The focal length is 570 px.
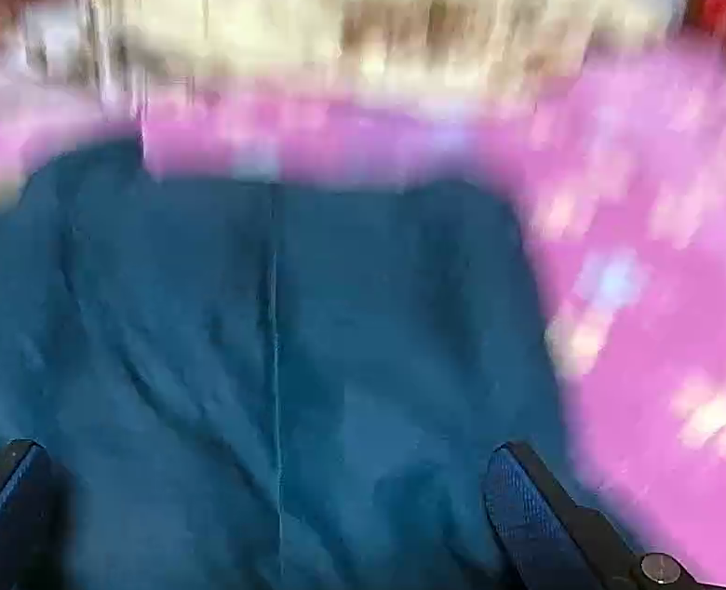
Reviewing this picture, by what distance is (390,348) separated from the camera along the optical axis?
14.9cm

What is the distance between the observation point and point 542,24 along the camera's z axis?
22.65 inches

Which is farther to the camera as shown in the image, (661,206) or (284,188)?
(661,206)

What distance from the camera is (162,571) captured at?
106 mm

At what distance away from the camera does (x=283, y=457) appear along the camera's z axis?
0.416 feet

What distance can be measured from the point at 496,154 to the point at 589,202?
0.276ft

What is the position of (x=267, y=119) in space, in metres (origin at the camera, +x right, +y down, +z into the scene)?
(-0.077, -0.147, 0.462)

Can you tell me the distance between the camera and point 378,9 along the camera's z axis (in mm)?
692

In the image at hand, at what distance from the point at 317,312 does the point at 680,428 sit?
16.1 cm

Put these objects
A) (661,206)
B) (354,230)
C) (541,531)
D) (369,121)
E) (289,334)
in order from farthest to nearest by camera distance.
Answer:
1. (369,121)
2. (661,206)
3. (354,230)
4. (289,334)
5. (541,531)

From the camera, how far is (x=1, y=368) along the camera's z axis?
126mm

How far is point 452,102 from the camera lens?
0.480 meters

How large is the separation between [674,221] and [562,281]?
0.119 m

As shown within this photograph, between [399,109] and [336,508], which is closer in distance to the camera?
[336,508]

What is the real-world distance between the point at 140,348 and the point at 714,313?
0.274m

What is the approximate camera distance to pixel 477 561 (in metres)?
0.119

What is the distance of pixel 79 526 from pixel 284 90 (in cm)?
48.3

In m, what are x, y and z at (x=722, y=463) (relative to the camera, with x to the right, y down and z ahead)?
(0.147, 0.066, 0.190)

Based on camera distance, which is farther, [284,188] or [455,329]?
[284,188]

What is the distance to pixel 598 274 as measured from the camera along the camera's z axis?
0.288m

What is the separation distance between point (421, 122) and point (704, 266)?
0.249 meters

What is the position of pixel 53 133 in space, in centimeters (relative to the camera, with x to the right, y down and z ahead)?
(-28.8, -15.5, 47.2)

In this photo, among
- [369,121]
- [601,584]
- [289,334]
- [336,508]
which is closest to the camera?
[601,584]
